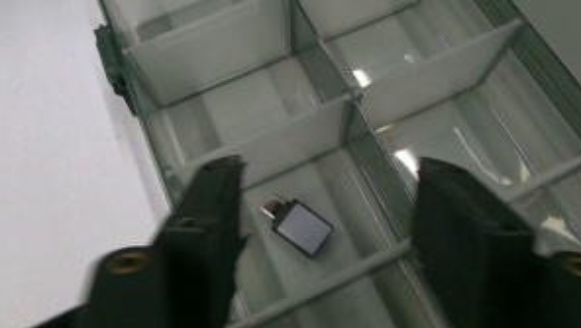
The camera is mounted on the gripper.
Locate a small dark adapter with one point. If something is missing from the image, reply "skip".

<299, 224>

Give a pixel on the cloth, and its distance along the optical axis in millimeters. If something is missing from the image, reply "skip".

skip

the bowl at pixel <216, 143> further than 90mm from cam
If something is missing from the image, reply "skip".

skip

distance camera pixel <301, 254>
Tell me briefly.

160mm, roughly.

